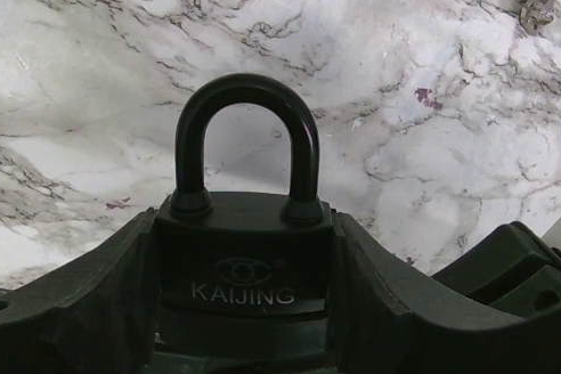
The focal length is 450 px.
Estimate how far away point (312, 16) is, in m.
0.246
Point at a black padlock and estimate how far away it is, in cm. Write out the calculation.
Location: (244, 255)
Edges: (245, 74), (245, 358)
Apparent span = 358 - 74 = 284 px
Actual span ~ 8.2 cm
Depth = focal length * actual span / apparent span = 450 * 8.2 / 284 = 13.0 cm
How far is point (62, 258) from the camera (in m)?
0.270
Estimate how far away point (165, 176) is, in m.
0.264
